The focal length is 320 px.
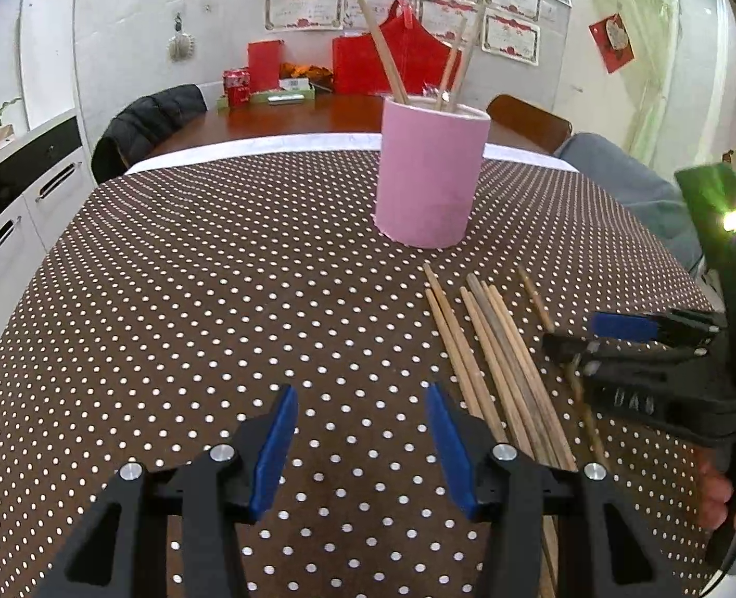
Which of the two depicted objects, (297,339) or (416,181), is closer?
(297,339)

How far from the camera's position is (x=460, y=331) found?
0.18m

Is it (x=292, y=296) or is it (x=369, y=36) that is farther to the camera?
(x=369, y=36)

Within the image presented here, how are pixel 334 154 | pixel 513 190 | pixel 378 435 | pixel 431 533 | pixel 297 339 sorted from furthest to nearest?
pixel 334 154
pixel 513 190
pixel 297 339
pixel 378 435
pixel 431 533

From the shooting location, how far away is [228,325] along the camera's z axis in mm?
177

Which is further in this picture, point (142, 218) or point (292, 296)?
point (142, 218)

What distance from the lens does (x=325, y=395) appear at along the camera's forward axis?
0.500 ft

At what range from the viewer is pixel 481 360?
0.17m

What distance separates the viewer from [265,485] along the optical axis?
0.07m

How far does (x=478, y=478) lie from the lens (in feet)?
0.22

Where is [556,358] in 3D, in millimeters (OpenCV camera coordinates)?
(118, 36, 173)

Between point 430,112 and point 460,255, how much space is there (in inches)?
4.44

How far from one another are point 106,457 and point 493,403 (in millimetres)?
206

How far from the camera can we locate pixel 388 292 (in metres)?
0.21

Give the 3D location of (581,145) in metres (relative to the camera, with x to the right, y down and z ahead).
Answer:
(0.521, -0.377, 0.589)

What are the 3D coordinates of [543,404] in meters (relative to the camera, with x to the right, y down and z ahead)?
(0.096, 0.056, 0.149)

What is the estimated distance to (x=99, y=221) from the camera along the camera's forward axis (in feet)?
0.86

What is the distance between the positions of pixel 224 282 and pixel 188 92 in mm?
879

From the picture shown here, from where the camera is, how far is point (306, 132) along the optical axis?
47.0 centimetres

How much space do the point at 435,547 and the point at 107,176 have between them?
78.7 centimetres

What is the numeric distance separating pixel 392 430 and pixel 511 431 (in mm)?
61

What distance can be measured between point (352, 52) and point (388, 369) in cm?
100.0

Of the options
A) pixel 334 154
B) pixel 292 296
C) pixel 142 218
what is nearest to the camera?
pixel 292 296
